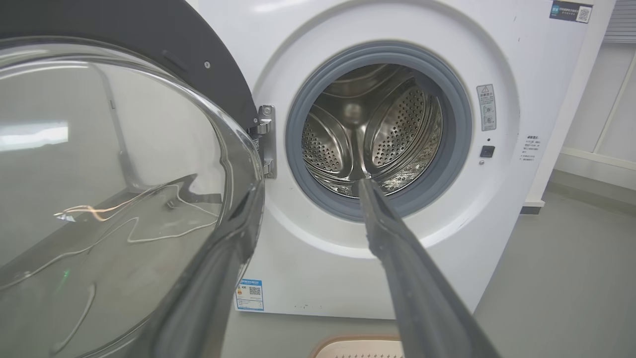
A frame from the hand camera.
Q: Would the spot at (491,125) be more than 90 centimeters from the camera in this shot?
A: No.
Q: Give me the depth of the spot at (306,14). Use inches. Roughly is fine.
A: 14 inches.
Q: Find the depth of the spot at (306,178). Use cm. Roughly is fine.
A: 50 centimeters.
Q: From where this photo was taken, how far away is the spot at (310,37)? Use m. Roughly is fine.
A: 0.39 meters.
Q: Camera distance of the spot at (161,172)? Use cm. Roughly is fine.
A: 26 centimeters.
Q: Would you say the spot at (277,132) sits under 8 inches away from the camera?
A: No.
